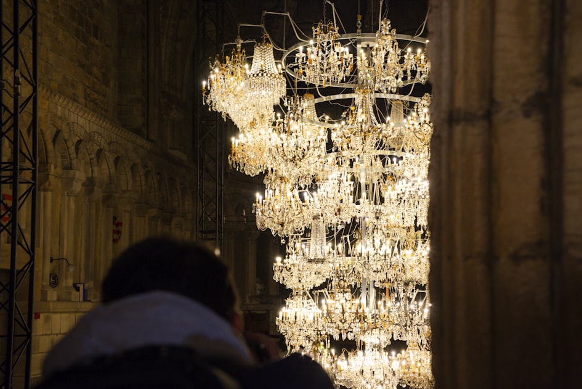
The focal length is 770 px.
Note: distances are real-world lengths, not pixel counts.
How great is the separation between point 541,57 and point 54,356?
1.25 metres

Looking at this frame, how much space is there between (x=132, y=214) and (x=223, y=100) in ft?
25.1

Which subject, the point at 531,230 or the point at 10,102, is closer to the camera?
the point at 531,230

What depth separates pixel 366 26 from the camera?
62.9ft

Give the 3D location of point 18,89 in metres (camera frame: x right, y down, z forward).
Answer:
(-2.87, -1.10, 8.12)

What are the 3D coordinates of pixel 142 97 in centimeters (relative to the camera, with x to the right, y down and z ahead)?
(-292, -190, 1520)

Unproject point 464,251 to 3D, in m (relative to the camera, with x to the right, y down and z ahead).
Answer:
(0.40, 0.13, 1.78)

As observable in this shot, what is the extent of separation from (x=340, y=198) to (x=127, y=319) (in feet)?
26.1

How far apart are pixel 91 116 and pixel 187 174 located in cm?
551

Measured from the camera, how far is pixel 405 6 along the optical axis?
72.5 ft

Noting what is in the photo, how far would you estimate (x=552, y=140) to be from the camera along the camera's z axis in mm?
1655

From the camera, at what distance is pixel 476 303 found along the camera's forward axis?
68.6 inches

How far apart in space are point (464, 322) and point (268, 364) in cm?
83

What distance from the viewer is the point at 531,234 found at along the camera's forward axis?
5.45ft

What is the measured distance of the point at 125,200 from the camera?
14869mm

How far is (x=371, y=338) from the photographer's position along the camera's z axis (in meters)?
8.29

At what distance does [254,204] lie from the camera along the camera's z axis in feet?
28.9

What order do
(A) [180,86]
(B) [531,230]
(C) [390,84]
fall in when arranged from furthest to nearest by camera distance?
(A) [180,86] → (C) [390,84] → (B) [531,230]

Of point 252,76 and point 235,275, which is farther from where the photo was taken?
point 235,275

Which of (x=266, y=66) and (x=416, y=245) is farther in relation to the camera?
(x=416, y=245)

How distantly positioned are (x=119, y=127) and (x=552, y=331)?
1315 centimetres

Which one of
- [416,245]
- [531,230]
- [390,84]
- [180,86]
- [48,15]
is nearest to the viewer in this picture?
[531,230]

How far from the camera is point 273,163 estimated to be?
836 cm
